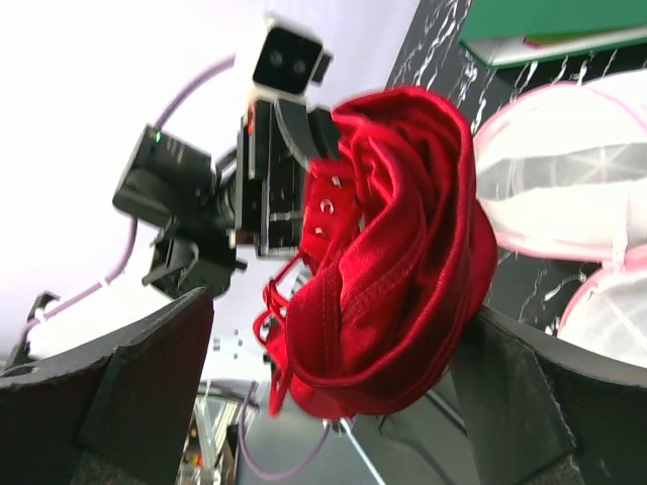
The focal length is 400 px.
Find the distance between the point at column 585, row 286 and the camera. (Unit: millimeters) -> 338 mm
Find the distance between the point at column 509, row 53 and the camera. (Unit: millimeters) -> 490 mm
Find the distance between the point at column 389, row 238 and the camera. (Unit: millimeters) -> 101 mm
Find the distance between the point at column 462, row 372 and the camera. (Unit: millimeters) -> 123 mm
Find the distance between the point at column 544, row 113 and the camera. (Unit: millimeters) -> 341 mm
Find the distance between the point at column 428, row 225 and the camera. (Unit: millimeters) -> 106 mm
